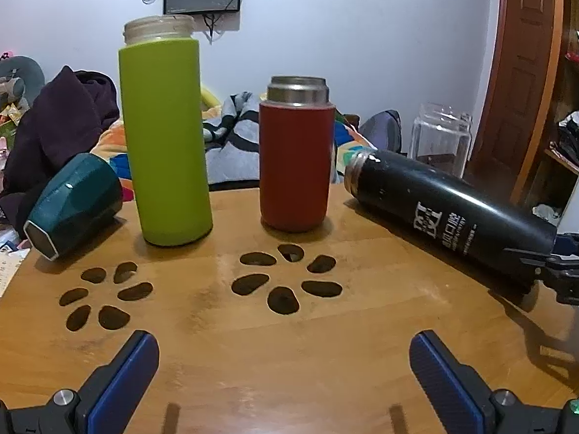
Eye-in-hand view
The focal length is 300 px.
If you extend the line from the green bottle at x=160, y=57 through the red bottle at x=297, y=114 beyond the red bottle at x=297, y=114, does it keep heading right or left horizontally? right
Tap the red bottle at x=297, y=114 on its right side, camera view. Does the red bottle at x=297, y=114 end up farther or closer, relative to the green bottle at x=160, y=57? closer
